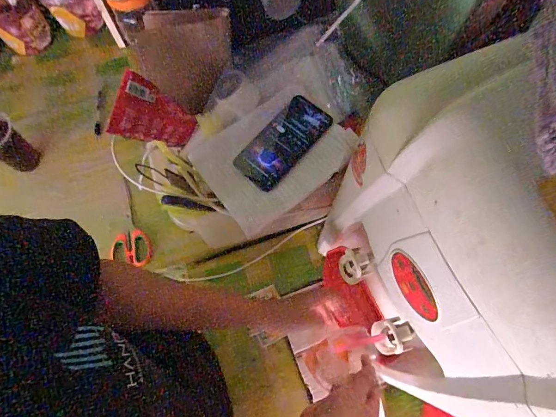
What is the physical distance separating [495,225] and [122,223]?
30.45 inches

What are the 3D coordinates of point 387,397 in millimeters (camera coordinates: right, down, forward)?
(202, 350, 647)

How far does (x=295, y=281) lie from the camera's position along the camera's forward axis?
680 mm

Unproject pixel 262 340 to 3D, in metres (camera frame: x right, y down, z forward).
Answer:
(-0.030, 0.246, 0.647)

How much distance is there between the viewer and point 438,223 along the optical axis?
0.821 feet

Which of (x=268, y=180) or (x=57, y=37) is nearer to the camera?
(x=268, y=180)

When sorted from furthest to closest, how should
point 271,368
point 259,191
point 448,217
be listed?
point 271,368, point 259,191, point 448,217

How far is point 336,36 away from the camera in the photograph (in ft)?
1.654

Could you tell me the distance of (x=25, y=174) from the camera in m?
0.726

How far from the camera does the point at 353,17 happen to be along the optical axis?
480mm

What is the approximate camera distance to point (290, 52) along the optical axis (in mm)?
524

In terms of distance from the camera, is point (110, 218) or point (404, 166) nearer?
point (404, 166)

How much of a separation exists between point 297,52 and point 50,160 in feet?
1.897

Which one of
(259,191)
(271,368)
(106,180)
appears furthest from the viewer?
(106,180)

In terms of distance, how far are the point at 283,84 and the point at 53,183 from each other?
22.20 inches

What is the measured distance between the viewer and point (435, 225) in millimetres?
252

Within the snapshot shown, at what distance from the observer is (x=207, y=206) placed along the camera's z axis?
0.496m

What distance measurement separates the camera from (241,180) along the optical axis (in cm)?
51.6

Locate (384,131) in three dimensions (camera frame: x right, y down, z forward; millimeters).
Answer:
(94, -68, 303)

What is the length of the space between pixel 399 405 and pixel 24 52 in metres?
1.088

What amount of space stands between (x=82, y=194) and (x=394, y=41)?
0.702 m

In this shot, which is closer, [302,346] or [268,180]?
[268,180]

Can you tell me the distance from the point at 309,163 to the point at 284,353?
366 mm
